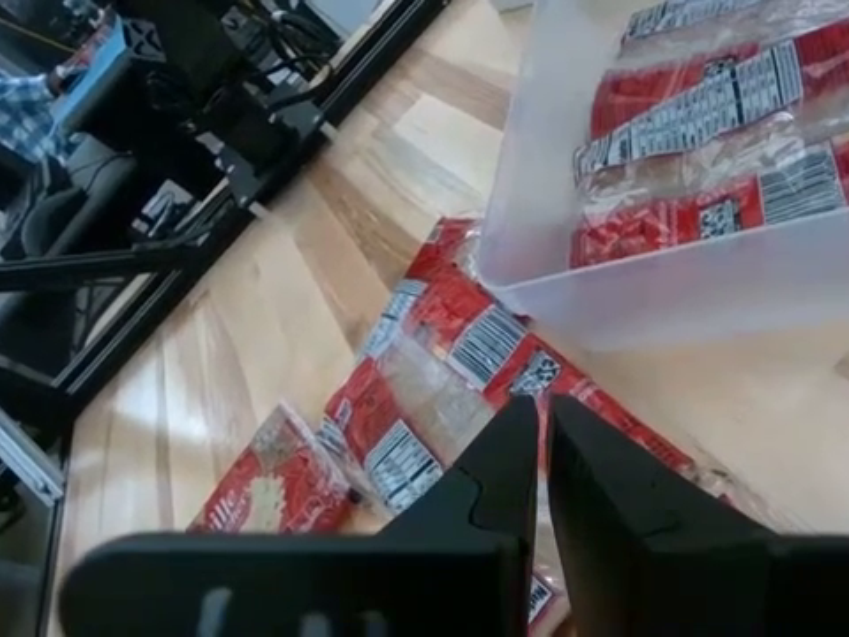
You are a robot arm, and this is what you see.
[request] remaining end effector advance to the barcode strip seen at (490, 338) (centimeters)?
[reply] About 13.8 centimeters.
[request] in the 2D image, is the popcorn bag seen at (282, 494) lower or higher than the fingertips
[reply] In the 2D image, the popcorn bag seen at (282, 494) appears lower than the fingertips.
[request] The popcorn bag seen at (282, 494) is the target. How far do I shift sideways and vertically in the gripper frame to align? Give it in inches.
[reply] It's 4.8 inches left and 5.6 inches down.
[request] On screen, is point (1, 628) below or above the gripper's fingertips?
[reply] Point (1, 628) appears below the gripper's fingertips in the camera image.
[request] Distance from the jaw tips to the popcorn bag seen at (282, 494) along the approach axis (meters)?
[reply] Around 0.163 meters to go.
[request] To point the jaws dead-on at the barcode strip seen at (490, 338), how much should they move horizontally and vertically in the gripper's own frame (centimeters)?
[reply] You'd move 0.9 centimeters left and 3.9 centimeters down.
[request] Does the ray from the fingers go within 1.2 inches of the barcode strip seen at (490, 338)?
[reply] No
